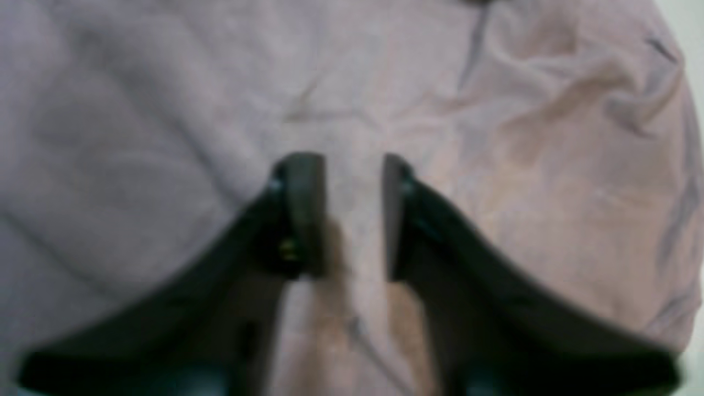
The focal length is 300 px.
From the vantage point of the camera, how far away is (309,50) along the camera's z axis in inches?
5.95

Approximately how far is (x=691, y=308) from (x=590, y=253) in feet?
0.234

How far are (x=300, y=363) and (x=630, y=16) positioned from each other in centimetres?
26.8

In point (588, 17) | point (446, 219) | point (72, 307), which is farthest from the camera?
point (588, 17)

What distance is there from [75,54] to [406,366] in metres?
0.208

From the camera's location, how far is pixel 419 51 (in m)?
0.158

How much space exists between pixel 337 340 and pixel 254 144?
9.6 centimetres

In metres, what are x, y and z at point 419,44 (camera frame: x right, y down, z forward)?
(0.035, -0.081, 0.159)

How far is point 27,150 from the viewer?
0.129m

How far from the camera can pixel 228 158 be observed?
5.33 inches

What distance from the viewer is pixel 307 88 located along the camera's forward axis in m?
0.147

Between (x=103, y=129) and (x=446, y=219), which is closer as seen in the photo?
(x=446, y=219)

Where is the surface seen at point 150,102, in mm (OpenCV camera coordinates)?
(-92, -44, 137)

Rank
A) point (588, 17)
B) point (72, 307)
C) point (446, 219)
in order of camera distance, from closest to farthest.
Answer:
point (446, 219)
point (72, 307)
point (588, 17)

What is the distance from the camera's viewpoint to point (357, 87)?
14.9 cm

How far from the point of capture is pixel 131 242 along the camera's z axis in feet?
0.428

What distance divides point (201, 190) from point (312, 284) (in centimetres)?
6.5

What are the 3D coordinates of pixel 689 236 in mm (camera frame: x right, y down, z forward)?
(184, 21, 161)

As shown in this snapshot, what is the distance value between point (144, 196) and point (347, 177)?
0.090 metres

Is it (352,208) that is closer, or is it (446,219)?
(446,219)

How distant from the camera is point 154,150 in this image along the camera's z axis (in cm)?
13.6

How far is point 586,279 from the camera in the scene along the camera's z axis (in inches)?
5.69
